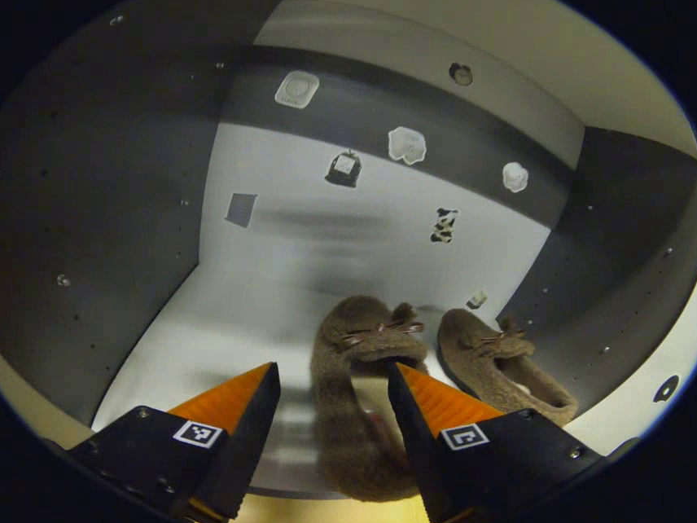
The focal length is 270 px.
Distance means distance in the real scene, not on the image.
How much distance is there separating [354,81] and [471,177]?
0.572 ft

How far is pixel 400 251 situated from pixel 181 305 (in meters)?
0.250

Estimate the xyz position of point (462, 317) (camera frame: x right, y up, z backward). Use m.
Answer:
(0.129, -0.072, -0.269)

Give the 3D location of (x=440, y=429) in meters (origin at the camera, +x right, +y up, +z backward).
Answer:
(0.037, -0.076, -0.078)

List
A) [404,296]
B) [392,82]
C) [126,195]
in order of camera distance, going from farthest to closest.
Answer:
1. [404,296]
2. [392,82]
3. [126,195]

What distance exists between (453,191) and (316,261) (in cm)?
18.6

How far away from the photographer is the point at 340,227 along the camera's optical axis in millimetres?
286

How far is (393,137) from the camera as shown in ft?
0.773

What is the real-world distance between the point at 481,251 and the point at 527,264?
0.104 meters

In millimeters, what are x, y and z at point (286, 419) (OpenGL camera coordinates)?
(-41, -125, -145)

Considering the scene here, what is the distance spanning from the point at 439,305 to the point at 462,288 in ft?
0.147

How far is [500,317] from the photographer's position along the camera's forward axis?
381 millimetres

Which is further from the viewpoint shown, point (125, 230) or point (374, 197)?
point (374, 197)

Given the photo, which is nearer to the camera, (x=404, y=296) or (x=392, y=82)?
(x=392, y=82)

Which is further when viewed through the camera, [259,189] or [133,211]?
[259,189]

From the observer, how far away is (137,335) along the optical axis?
15.3 cm

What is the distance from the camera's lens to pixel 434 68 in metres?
0.192

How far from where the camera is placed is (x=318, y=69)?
190 mm

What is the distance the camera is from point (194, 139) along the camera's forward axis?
0.580ft

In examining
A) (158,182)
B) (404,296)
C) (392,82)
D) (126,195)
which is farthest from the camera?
(404,296)

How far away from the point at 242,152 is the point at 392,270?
234mm

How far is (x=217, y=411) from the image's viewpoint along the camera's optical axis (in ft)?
0.276

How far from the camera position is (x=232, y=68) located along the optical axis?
0.557ft
